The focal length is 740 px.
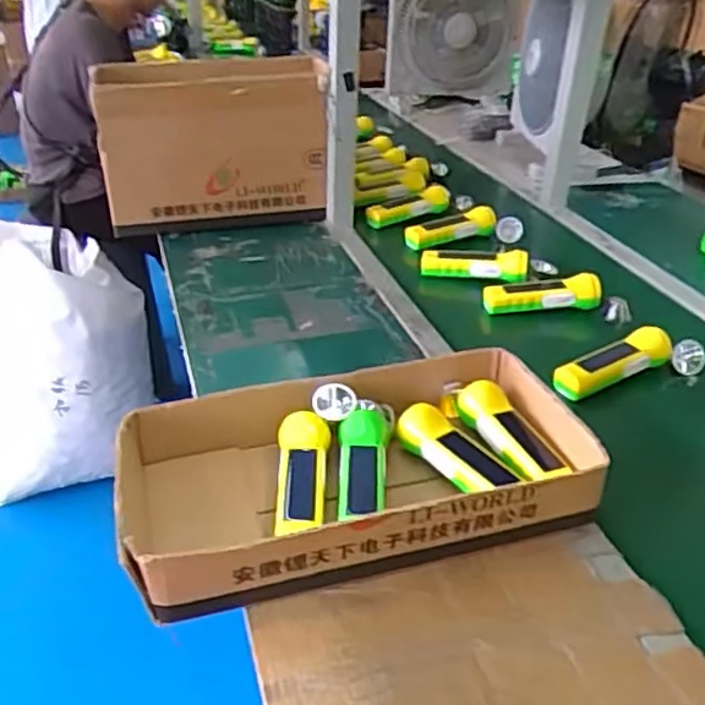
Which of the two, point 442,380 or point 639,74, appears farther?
point 639,74

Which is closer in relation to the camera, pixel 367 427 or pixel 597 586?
pixel 597 586

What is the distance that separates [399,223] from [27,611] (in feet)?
3.837

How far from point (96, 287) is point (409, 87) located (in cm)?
104.5

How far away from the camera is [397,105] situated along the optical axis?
2.021m

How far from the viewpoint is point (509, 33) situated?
198.5 cm

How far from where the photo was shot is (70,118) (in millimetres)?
1649

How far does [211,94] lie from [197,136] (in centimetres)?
6.9

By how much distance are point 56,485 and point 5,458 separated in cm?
13.1

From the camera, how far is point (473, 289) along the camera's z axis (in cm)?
114.4

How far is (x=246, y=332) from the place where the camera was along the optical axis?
0.993m

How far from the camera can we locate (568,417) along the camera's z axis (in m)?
0.714

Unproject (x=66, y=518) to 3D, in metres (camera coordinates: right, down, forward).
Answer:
(-0.640, 0.371, 1.649)

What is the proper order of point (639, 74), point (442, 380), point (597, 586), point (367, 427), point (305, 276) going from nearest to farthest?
point (597, 586) < point (367, 427) < point (442, 380) < point (305, 276) < point (639, 74)

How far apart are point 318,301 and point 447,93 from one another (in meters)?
1.221

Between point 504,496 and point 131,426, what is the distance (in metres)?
0.360

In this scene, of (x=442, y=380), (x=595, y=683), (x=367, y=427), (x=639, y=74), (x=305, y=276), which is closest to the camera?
(x=595, y=683)

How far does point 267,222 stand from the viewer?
1278 mm

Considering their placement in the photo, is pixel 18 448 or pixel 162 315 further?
pixel 162 315

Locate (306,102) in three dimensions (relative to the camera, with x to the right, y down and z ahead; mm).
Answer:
(-74, -403, 1186)

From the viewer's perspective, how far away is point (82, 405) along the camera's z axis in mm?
1617

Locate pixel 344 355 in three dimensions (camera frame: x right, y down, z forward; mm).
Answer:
(-11, 4, 979)

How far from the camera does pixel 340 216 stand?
1.295 meters
